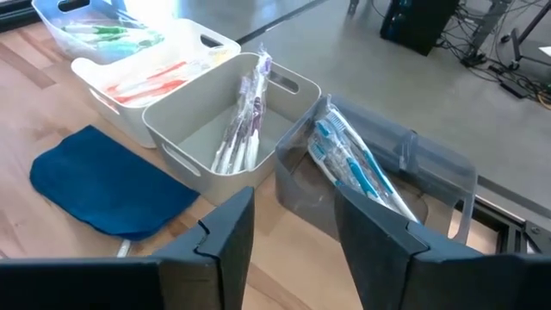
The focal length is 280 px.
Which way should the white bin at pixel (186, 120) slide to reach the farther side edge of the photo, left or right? Right.
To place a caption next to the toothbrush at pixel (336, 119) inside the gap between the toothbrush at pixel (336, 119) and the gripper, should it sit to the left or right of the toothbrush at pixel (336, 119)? Left.
